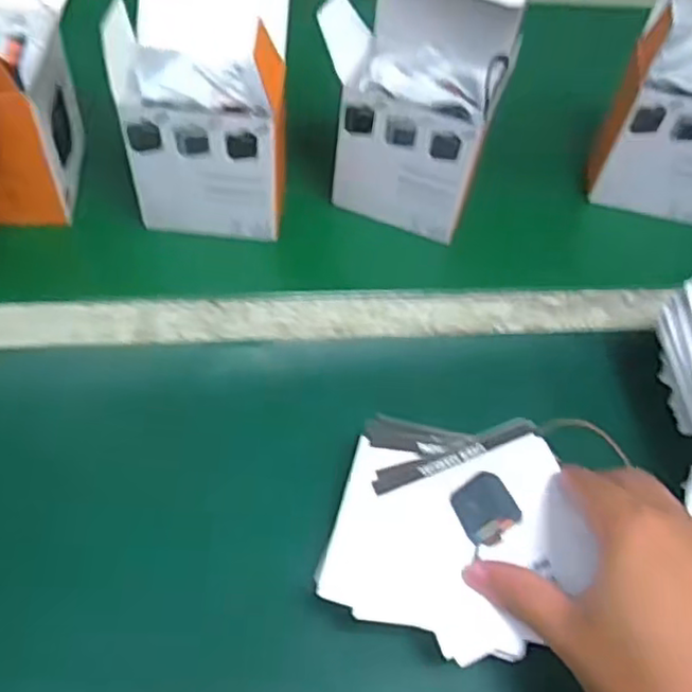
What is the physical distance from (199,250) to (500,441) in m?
0.360

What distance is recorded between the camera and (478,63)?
1.549 ft

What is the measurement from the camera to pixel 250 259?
66.4 centimetres

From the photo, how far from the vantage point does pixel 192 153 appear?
468mm

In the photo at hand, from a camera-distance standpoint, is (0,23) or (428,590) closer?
(428,590)

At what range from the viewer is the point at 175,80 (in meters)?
0.463

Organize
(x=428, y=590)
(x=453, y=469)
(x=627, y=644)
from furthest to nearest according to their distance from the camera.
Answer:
1. (x=453, y=469)
2. (x=428, y=590)
3. (x=627, y=644)

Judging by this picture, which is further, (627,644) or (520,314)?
(520,314)

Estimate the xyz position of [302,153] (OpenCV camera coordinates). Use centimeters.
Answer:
(-3.7, -16.7, 62.5)

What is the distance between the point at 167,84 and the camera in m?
0.461

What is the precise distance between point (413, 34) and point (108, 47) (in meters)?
0.195

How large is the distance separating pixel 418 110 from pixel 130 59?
0.184 m

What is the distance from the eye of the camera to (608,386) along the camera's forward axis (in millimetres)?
461

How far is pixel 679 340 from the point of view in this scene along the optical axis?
1.366ft

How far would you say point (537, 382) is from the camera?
0.469 meters

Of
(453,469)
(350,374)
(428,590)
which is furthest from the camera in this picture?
(350,374)

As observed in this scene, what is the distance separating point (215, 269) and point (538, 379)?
0.326m

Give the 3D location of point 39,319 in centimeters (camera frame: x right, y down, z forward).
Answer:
(-19.9, -1.7, 47.1)

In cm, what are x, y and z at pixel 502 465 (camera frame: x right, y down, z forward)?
(8.7, 6.7, 39.0)

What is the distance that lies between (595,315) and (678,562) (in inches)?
10.38

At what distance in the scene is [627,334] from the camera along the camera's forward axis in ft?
1.613

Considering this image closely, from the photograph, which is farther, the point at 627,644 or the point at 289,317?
the point at 289,317

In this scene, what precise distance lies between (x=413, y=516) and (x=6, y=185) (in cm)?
35.4
